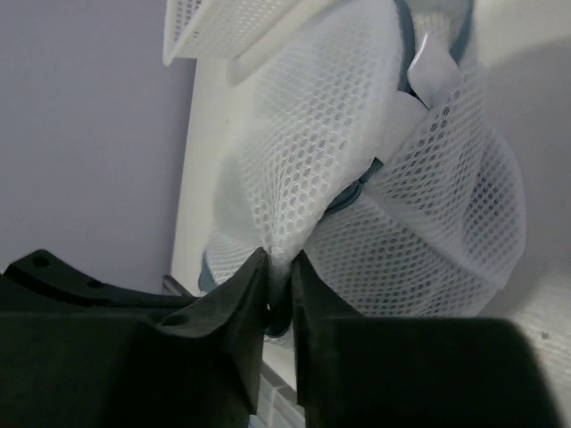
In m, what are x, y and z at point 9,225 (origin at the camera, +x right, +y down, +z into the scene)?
(-0.517, 0.024, 0.633)

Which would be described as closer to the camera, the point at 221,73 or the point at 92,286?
the point at 92,286

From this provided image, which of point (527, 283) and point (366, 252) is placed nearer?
point (366, 252)

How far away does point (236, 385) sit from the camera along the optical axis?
73 mm

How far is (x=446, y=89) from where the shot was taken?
14.0cm

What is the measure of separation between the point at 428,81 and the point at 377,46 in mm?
24

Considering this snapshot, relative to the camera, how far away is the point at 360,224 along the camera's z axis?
14.8 centimetres

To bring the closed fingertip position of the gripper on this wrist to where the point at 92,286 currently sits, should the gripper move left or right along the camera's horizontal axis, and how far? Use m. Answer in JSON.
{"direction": "left", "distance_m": 0.102}

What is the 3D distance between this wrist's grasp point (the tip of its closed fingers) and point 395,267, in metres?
0.051

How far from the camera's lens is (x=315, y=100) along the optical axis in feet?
0.468

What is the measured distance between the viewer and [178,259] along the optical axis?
0.724m

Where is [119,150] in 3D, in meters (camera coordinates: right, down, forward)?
(-0.359, -0.128, 0.722)

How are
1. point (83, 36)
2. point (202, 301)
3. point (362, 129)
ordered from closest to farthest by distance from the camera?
point (202, 301) → point (362, 129) → point (83, 36)

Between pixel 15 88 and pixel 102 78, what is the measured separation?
14.4cm

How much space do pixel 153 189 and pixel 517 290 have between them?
72.1 cm

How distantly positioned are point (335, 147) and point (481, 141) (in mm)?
75

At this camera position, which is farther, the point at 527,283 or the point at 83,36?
the point at 83,36

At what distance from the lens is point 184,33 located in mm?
449

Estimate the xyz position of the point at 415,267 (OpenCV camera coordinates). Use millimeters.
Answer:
(54, 24, 155)

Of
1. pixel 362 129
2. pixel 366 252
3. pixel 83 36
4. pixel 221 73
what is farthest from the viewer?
pixel 83 36

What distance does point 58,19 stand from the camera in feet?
2.124

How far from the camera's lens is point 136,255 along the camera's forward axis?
75.8cm

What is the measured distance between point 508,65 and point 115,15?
0.754 metres

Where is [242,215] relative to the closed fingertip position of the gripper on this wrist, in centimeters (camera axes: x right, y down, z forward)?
(-1.8, -1.7, 1.1)

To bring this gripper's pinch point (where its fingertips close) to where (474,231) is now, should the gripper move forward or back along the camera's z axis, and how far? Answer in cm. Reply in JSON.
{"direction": "forward", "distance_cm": 2.2}

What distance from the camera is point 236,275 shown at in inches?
4.33

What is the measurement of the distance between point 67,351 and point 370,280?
0.137m
